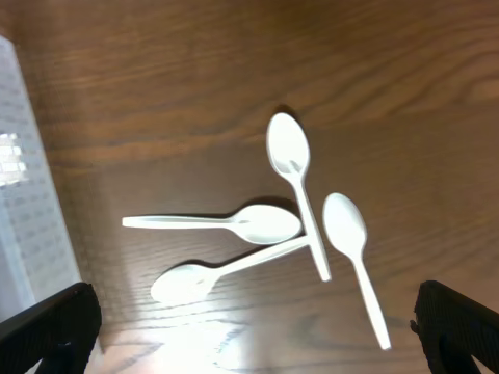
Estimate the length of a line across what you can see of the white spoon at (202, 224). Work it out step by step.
True size ≈ 17.1 cm
Edge pixels: (123, 224), (300, 224)
Size in pixels = 300 − 123 = 177 px
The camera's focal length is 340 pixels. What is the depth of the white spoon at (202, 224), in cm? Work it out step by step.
Distance = focal length × true size ÷ size in pixels = 340 × 17.1 ÷ 177 = 32.8 cm
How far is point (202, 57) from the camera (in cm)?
31.3
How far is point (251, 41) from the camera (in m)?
0.312
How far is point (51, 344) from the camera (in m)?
0.075
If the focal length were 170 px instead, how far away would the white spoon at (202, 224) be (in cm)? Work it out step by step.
Distance = focal length × true size ÷ size in pixels = 170 × 17.1 ÷ 177 = 16.4 cm
